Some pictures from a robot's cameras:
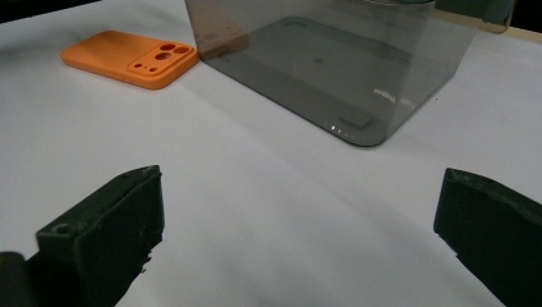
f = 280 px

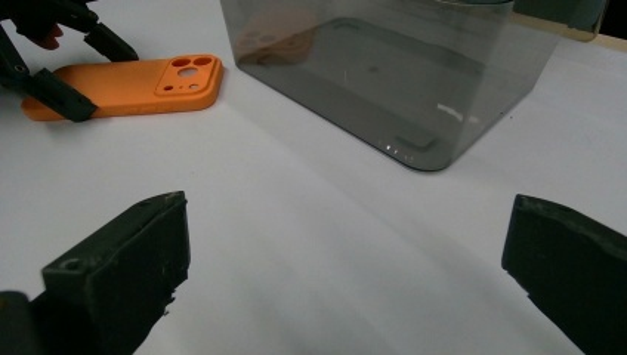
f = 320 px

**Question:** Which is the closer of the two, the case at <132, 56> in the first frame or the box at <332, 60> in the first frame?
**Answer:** the box

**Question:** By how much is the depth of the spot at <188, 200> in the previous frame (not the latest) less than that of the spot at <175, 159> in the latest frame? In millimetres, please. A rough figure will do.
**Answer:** 40 millimetres

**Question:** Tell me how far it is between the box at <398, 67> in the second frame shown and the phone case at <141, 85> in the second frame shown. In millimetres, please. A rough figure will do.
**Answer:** 214 millimetres

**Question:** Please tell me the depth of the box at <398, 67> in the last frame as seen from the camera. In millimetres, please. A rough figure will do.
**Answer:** 167 millimetres

